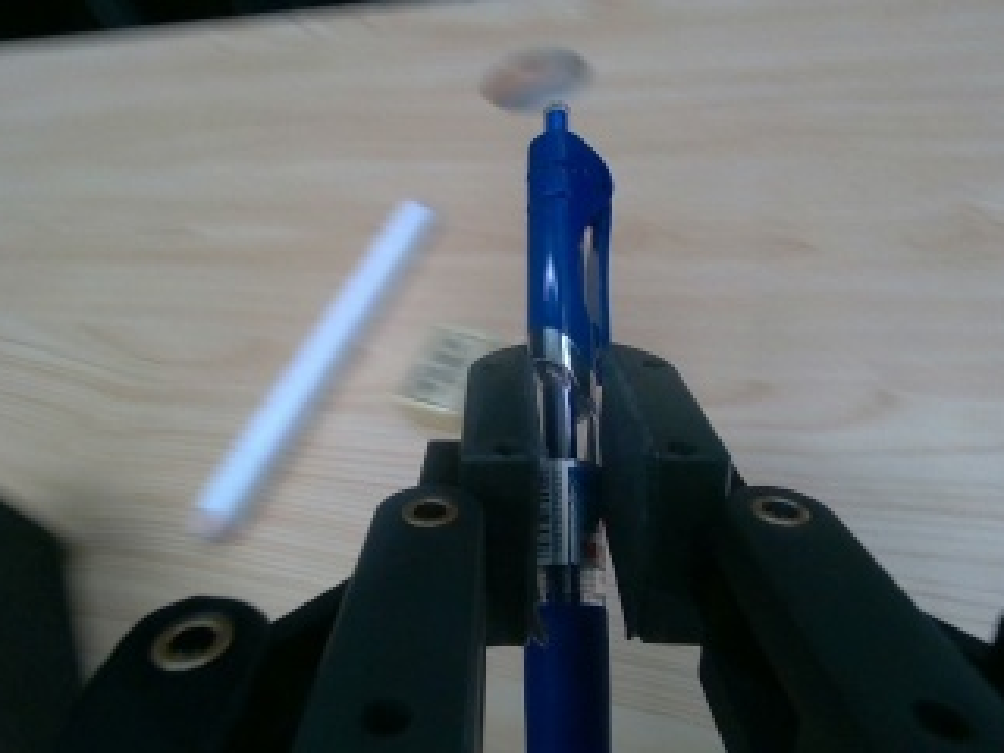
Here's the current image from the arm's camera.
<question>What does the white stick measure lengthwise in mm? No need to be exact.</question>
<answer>142</answer>
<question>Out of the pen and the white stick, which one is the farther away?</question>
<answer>white stick</answer>
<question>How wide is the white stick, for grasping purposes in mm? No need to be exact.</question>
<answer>17</answer>
